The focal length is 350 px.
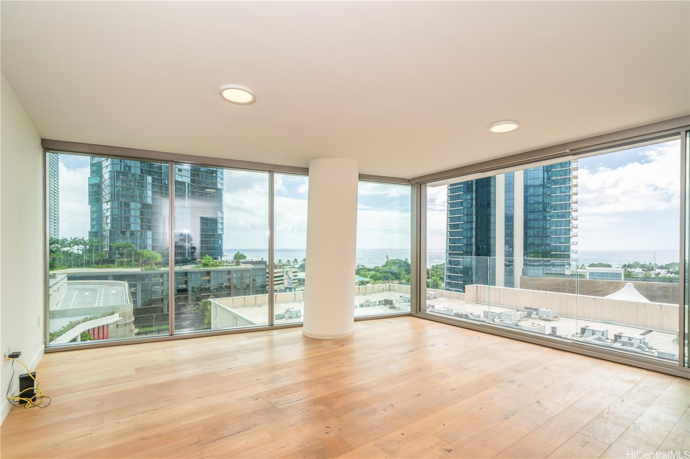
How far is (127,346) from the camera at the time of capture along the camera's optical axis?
13.7 feet

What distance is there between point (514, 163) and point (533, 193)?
51cm

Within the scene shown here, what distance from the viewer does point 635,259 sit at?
3691 mm

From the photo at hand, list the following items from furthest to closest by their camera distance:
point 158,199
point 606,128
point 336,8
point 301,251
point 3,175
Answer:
point 301,251 → point 158,199 → point 606,128 → point 3,175 → point 336,8

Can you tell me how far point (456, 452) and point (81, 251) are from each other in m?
4.44

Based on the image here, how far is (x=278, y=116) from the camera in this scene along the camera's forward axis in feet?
10.3

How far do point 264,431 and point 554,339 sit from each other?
11.8ft

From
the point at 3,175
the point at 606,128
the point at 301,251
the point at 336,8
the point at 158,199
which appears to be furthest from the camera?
the point at 301,251

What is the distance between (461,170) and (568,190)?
1.43 metres

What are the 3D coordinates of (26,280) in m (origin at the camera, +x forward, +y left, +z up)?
(3.17, 2.91, -0.47)

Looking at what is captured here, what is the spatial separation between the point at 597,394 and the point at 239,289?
4.18m

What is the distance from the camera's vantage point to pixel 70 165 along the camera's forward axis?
13.5ft

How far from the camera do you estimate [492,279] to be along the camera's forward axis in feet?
16.9

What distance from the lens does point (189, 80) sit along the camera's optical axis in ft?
8.04

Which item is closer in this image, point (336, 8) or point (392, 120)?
point (336, 8)

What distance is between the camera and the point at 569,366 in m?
3.50

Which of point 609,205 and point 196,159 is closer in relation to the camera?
point 609,205

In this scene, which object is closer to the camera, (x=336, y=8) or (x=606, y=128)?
(x=336, y=8)

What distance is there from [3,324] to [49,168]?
2.23 m

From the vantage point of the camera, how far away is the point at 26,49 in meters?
2.06

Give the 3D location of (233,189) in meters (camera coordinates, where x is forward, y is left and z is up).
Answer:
(4.92, 1.59, 0.57)

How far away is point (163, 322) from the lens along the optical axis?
447 cm

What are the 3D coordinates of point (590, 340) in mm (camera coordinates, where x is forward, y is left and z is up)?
(3961, -2802, -1274)
